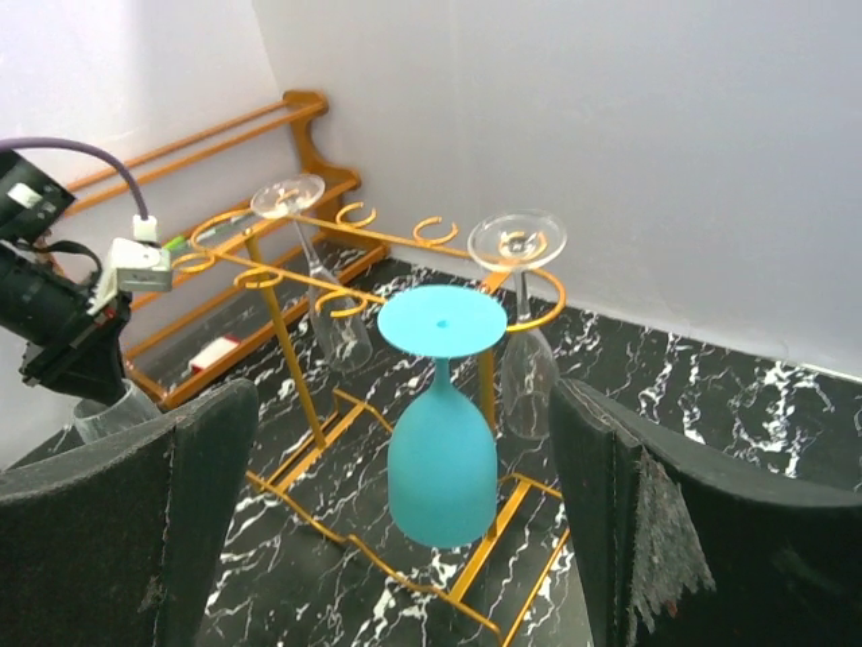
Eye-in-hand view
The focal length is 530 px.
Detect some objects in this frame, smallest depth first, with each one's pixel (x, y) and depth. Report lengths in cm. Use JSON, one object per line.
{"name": "turquoise wine glass", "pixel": [442, 452], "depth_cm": 33.5}
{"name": "wooden shelf rack", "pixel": [296, 111], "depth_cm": 92.5}

